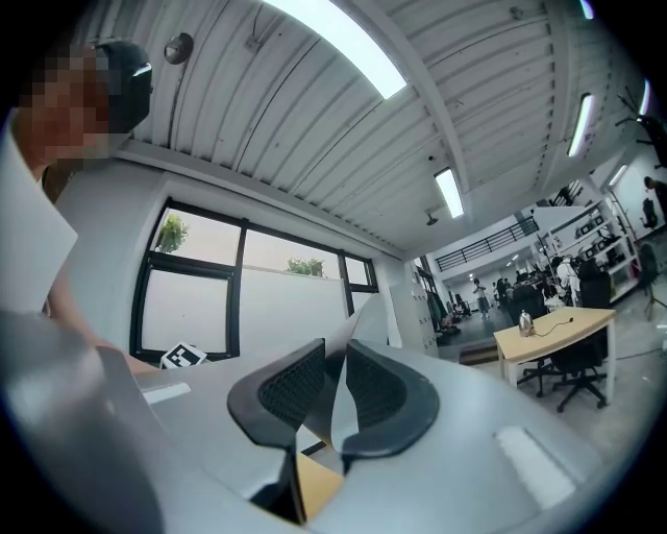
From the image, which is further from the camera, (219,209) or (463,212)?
(463,212)

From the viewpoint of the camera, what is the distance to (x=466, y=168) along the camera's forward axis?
1641 millimetres

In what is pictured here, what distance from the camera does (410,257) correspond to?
3938 millimetres

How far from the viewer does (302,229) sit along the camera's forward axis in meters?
2.155

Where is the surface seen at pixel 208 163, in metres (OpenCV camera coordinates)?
(-1.312, -1.031, 1.214)

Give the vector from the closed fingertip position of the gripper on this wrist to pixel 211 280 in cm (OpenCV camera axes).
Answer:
(-121.0, 11.7, 120.2)

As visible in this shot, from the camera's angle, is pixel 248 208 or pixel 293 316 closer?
pixel 248 208

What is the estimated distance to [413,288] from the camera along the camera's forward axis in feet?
9.024

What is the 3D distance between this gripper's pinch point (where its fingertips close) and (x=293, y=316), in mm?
1873

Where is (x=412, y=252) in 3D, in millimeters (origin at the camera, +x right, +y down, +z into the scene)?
(2000, -254, 3896)

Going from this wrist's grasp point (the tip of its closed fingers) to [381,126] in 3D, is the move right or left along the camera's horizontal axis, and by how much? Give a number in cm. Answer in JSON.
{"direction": "right", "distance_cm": 45.0}

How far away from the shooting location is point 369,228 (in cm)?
288.9

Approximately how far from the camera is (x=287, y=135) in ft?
3.918

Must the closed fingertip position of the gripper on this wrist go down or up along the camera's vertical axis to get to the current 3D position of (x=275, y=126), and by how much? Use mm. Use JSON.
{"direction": "up", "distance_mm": 1262}

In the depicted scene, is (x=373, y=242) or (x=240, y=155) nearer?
(x=240, y=155)

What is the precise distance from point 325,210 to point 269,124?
4.441ft

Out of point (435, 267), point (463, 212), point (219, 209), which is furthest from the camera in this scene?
point (435, 267)

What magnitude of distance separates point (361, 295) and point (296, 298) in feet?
4.260

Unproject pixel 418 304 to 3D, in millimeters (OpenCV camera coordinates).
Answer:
(1521, 761, 2667)

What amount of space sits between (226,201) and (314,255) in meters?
1.420

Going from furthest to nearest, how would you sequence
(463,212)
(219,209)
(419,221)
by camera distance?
(419,221) → (463,212) → (219,209)

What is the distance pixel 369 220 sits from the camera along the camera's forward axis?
2.647 m

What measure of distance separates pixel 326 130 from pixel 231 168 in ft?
3.513

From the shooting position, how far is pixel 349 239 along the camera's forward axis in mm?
2674

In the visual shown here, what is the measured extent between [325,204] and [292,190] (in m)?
0.532

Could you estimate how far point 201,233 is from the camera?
4.525 feet

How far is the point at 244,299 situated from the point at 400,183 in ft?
7.780
